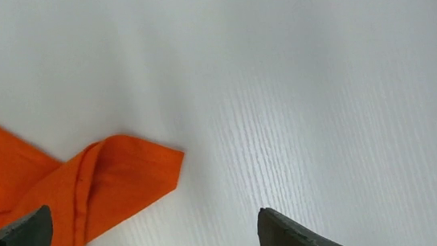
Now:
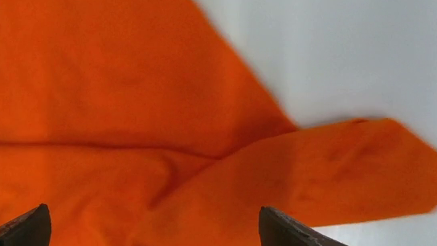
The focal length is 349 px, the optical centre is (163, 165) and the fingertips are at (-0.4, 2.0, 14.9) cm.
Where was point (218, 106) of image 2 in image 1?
[1, 170]
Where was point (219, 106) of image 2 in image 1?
[1, 170]
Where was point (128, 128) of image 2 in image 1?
out of view
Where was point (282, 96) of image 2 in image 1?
[42, 144]
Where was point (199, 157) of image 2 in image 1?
[0, 214]
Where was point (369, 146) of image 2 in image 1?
[108, 159]
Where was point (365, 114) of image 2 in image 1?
[99, 137]
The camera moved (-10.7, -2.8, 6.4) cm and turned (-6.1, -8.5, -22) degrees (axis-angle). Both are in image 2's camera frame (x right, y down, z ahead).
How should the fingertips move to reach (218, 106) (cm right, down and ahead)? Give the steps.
Same point in image 1: (1, 170)
Lens distortion: small
Corrected for the turn = (1, 170) rotated by (6.1, 8.5, 22) degrees = (74, 85)
Shift in x = 74 - 218 = -144 px
Pixels from centre = 74 - 163 = -89 px
Depth = (focal length · move right - pixels from centre · move ahead) / shift = (349 · (-10.7) - (-89) · 6.4) / (-144) = (-3734.3 - (-569.6)) / (-144) = -3164.7 / (-144) = 22.0 cm
Right of the camera = (x - centre x) · depth / focal length = (218 - 163) · 22.0 / 349 = 3.5 cm
Down from the camera = (y - centre y) · depth / focal length = (106 - 165) · 22.0 / 349 = -3.7 cm
From the fingertips = (right, down, depth) - fingertips = (3.5, -3.7, 22.0) - (-0.4, 2.0, 14.9) = (3.9, -5.7, 7.1) cm
Is that point where the fingertips would close? no
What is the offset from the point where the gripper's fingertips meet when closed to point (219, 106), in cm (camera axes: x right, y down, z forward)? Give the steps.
Same point in image 1: (1, 170)
Lens distortion: small
Corrected for the turn = (1, 170) rotated by (6.1, 8.5, 22) degrees = (74, 85)
Shift in x = 74 - 219 = -145 px
Pixels from centre = 74 - 163 = -89 px
Depth = (focal length · move right - pixels from centre · move ahead) / shift = (349 · (-10.7) - (-89) · 6.4) / (-145) = (-3734.3 - (-569.6)) / (-145) = -3164.7 / (-145) = 21.8 cm
Right of the camera = (x - centre x) · depth / focal length = (219 - 163) · 21.8 / 349 = 3.5 cm
Down from the camera = (y - centre y) · depth / focal length = (106 - 165) · 21.8 / 349 = -3.7 cm
From the fingertips = (right, down, depth) - fingertips = (3.5, -3.7, 21.8) - (-0.4, 2.0, 14.9) = (3.9, -5.7, 6.9) cm
Is that point where the fingertips would close? no
